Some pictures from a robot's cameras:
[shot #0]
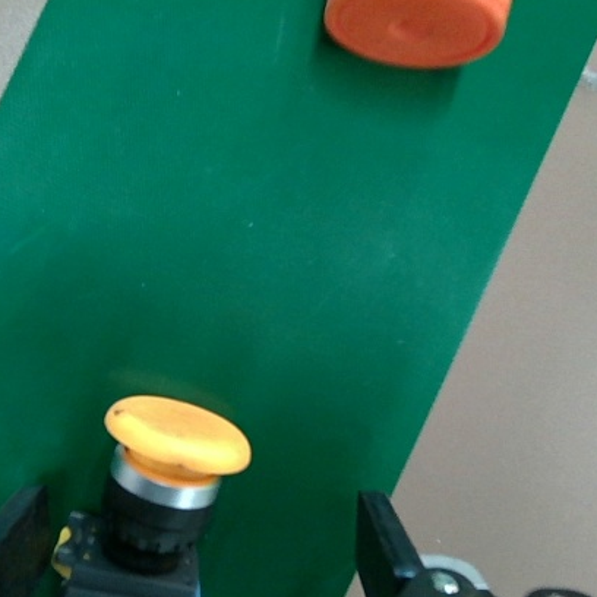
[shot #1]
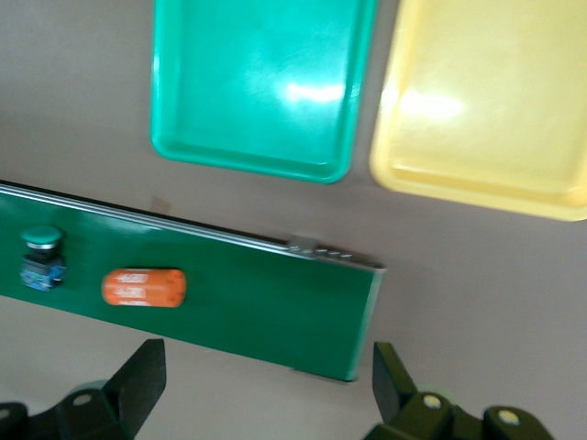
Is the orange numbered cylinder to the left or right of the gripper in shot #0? Right
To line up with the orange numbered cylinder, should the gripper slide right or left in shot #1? Left
